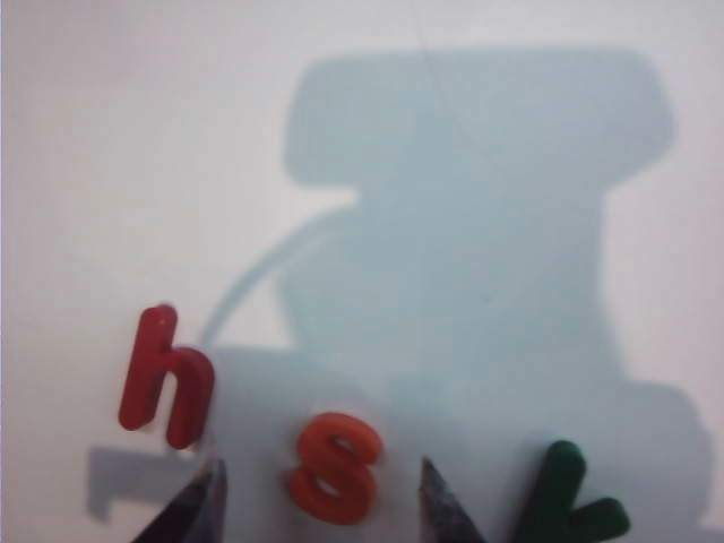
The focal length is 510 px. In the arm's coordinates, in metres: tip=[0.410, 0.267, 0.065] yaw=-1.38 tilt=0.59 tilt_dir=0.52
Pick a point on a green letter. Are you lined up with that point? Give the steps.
Green letter: at (570, 502)
Where the gripper would land: (350, 434)
Error right in the image ≈ 0.047 m
Error up in the image ≈ -0.010 m
Image right, in the arm's axes = (cos(yaw), sin(yaw)) = (cos(-1.38), sin(-1.38)) = (0.190, -0.982)
Image up, in the arm's axes = (-sin(yaw), cos(yaw)) = (0.982, 0.190)
Move = error right * image right + error up * image up = 0.047 * (0.190, -0.982) + (-0.010) * (0.982, 0.190) = (-0.001, -0.048) m
New position = tip + move = (0.410, 0.267) + (-0.001, -0.048) = (0.409, 0.219) m
Distance to move = sqrt((-0.001)^2 + (-0.048)^2) = 0.048 m
Lined up (within 0.02 m)? 0.048 >= 0.02, so no
